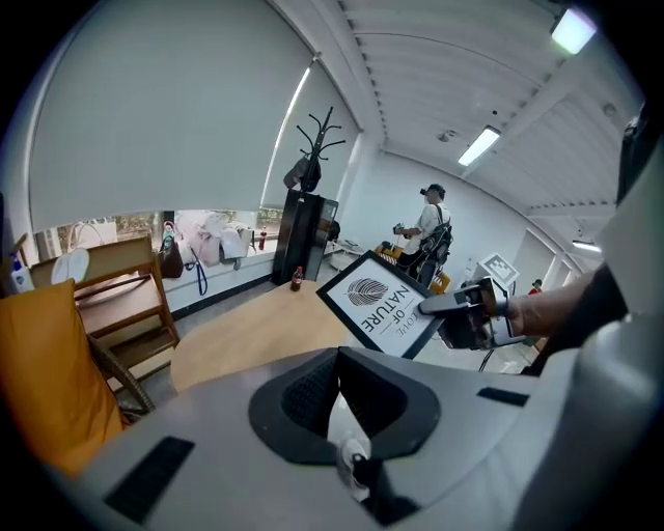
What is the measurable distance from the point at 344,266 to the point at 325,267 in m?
0.340

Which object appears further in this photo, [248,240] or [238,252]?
[248,240]

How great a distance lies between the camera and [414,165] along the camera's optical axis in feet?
9.956

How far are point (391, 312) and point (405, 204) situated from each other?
3.701m

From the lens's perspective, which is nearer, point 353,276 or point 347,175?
point 353,276

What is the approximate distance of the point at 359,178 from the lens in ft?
9.369

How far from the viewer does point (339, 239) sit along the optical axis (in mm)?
3292

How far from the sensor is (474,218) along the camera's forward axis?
2.769 m

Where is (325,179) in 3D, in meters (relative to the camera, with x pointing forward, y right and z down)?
(2.187, -0.135, -1.334)

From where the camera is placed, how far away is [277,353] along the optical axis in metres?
0.551

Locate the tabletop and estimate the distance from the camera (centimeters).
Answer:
(249, 337), 56.4 centimeters

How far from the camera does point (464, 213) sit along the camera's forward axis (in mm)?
2841

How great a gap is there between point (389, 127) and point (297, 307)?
363.8cm

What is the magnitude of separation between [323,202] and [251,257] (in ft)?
2.707

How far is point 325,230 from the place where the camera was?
161.1 cm

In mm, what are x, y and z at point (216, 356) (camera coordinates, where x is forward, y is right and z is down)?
(434, -417, 313)

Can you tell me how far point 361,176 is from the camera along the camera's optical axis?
9.566ft

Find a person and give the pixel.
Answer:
(427,224)
